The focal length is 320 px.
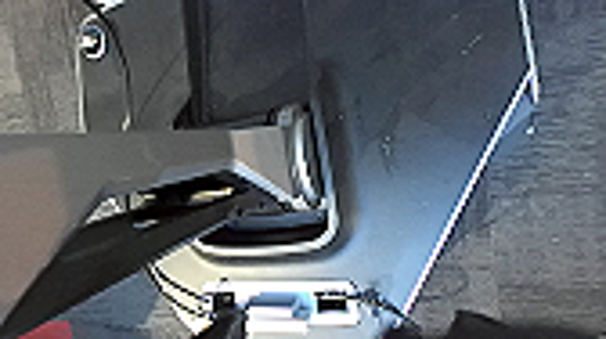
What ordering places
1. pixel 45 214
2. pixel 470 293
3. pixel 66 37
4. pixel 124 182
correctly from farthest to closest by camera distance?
pixel 66 37 > pixel 470 293 > pixel 124 182 > pixel 45 214

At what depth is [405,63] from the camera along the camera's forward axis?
0.371 m

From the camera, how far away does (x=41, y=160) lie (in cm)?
12.0

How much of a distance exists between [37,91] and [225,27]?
0.802 m

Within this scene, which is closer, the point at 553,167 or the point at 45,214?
the point at 45,214

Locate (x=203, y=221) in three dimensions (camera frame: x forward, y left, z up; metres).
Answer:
(0.220, 0.063, -0.035)

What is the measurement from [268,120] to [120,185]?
20.6cm

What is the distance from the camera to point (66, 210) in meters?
0.125

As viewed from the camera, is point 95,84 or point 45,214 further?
point 95,84

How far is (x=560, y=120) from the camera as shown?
564mm

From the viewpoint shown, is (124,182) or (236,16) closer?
(124,182)

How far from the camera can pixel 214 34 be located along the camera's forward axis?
0.499m

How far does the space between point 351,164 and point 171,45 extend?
33.2cm

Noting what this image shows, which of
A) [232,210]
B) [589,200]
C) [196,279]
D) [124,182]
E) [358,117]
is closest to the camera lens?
[124,182]

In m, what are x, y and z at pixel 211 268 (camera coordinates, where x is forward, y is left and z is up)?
(0.458, 0.121, -0.140)

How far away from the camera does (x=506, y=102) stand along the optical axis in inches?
13.35

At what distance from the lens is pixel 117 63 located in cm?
51.8

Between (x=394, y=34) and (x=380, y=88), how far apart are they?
65 millimetres

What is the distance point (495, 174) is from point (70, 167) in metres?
0.683

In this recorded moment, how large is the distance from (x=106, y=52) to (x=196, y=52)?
6.51 inches

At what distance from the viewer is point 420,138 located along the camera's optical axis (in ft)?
1.205

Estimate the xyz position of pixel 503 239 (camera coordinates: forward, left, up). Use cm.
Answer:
(62.0, -41.4, -13.4)

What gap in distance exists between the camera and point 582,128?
555mm
